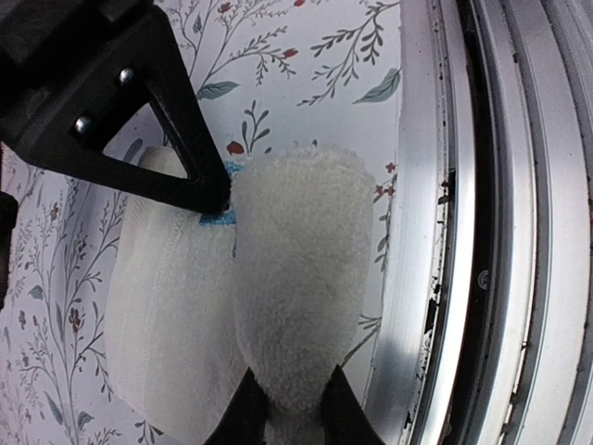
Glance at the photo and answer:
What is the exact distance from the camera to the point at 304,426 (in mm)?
83

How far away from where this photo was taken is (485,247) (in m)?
0.123

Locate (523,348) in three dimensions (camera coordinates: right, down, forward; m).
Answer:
(0.090, 0.051, 0.094)

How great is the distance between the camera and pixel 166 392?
129 mm

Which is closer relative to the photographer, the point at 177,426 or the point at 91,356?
the point at 177,426

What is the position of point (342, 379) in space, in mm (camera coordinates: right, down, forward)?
(14, 46, 81)

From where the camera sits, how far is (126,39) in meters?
0.081

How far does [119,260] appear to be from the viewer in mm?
158

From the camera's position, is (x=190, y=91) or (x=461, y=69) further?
(x=461, y=69)

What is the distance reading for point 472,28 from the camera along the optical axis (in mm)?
137

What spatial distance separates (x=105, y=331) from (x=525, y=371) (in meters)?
0.210

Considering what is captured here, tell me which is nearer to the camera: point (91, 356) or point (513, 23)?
point (513, 23)

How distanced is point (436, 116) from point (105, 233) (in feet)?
0.649

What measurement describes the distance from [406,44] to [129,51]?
0.411 feet

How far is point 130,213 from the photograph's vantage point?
0.162 meters

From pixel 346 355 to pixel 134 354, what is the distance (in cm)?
10.7

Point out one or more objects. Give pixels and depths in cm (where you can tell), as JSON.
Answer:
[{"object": "metal rail", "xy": [445, 232], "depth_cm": 13.2}, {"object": "cream-white towel", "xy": [296, 278]}]

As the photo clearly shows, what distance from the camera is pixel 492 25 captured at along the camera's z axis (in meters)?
0.120
